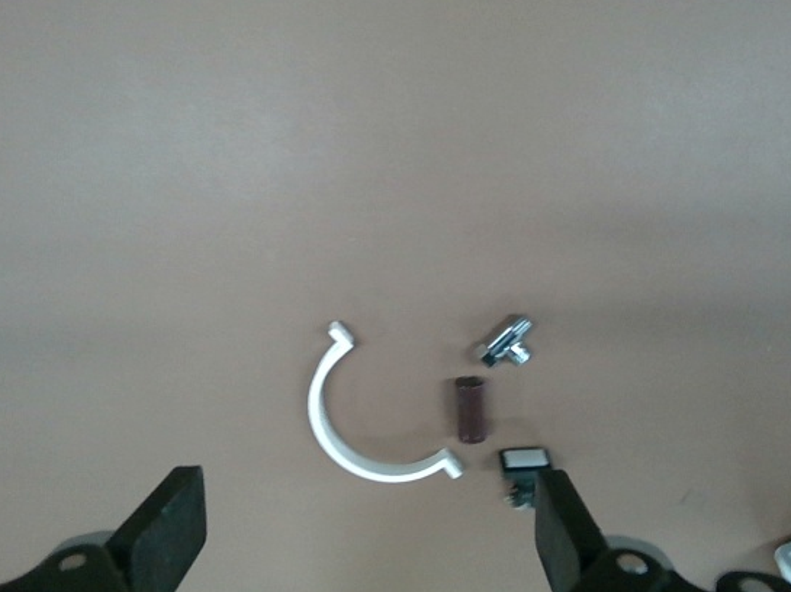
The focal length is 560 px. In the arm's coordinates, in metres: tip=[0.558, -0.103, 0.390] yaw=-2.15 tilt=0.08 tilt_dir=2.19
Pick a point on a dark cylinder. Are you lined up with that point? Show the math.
Dark cylinder: pixel (469, 386)
Spot straight below the gripper: (406, 286)
Gap right in the image ≈ 0.060 m
Gap up in the image ≈ -0.095 m
Image right, in the arm's axes = (cos(yaw), sin(yaw)) = (cos(-2.15), sin(-2.15)) = (-0.547, -0.837)
Image up, in the arm's axes = (-sin(yaw), cos(yaw)) = (0.837, -0.547)
Move = gap right × image right + gap up × image up = 0.060 × (-0.547, -0.837) + (-0.095) × (0.837, -0.547) = (-0.112, 0.002) m
Target = tip + move = (0.558, -0.103) + (-0.112, 0.002) = (0.446, -0.101) m
Distance to move = √((-0.112)² + 0.002²) = 0.112 m
Lined up (within 0.02 m)? 0.112 ≥ 0.02, so no
